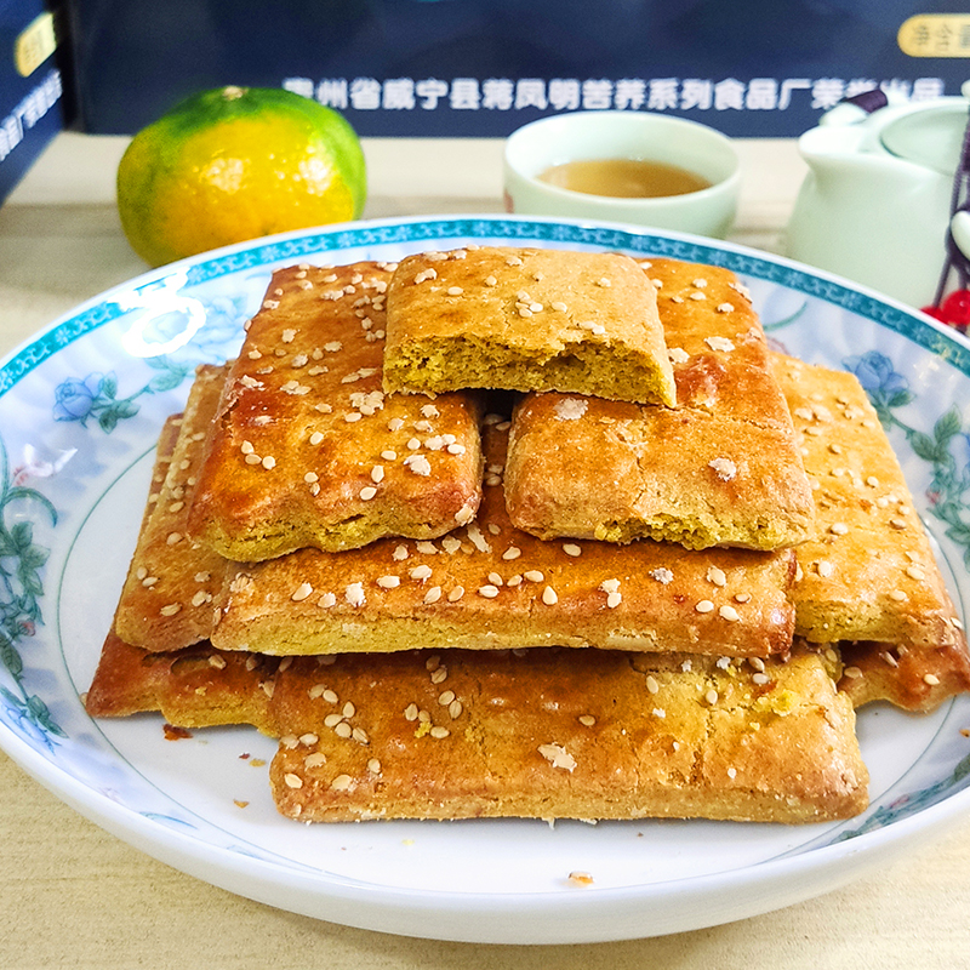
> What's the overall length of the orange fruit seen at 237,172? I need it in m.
Around 0.06 m.
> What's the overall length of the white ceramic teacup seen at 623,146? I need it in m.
Around 0.07 m.
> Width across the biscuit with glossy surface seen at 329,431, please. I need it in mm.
Around 50 mm.
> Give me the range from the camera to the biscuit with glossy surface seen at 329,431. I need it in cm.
Around 26 cm.
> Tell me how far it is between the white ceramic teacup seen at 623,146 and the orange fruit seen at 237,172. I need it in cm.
Around 12 cm.
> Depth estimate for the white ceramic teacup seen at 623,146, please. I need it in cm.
Around 43 cm.
